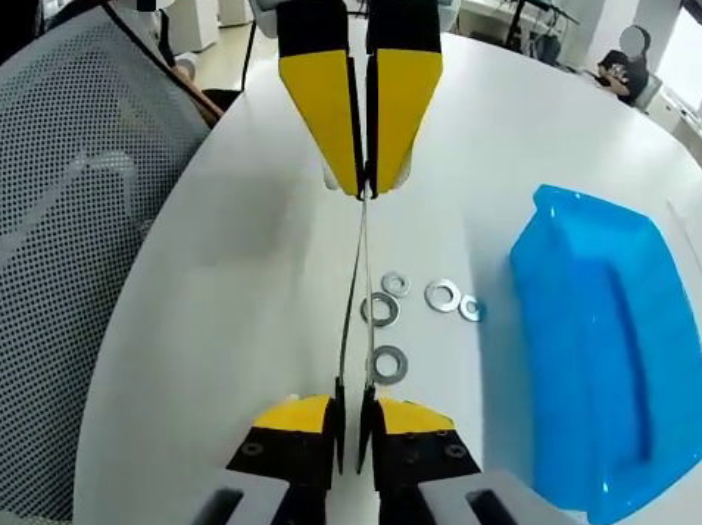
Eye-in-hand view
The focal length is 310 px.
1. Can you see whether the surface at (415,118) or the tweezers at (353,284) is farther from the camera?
The tweezers at (353,284).
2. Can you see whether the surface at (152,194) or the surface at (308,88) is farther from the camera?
The surface at (152,194).
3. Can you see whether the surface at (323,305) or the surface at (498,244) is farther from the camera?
The surface at (498,244).
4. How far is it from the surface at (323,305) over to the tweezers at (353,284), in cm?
Approx. 1.9 cm.
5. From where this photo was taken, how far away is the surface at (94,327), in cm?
Approx. 15.2 cm.
